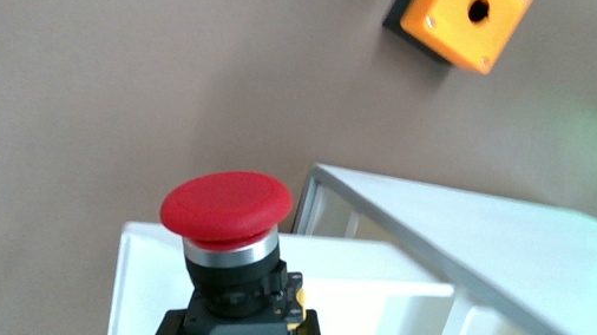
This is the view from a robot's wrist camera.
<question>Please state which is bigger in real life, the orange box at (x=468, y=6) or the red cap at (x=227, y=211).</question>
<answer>The orange box</answer>
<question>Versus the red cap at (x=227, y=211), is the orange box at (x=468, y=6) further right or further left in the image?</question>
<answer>Right</answer>
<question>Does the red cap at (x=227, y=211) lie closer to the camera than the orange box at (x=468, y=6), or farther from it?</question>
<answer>Closer</answer>
